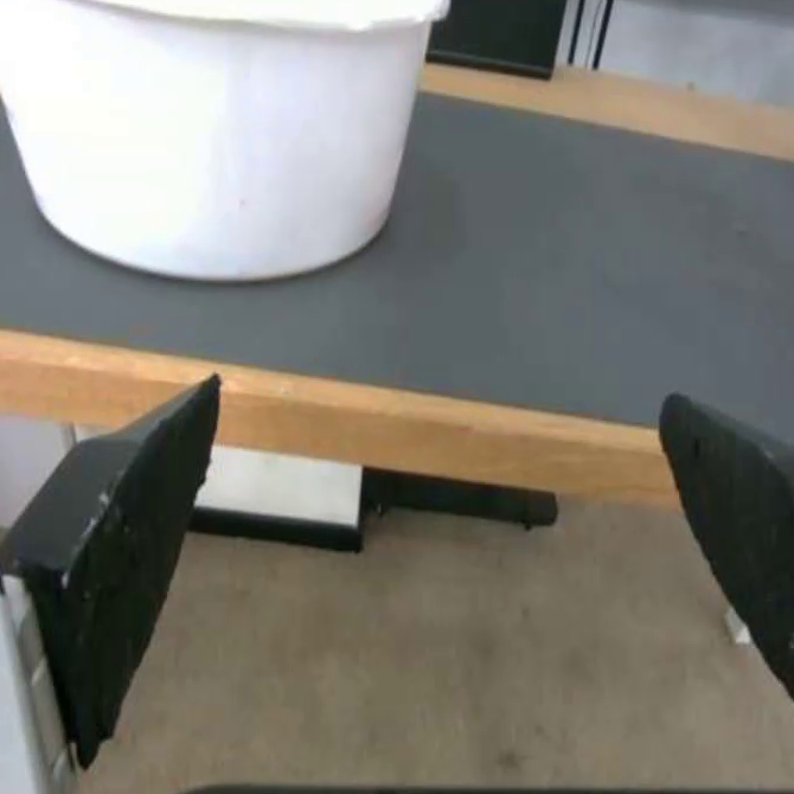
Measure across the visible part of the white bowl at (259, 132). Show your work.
Real size ≈ 18.3 cm
Edge pixels: (11, 132), (408, 132)
Size in the image = 408 - 11 = 397 px
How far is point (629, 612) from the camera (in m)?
1.22
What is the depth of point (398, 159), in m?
0.31
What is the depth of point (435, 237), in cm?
34.1
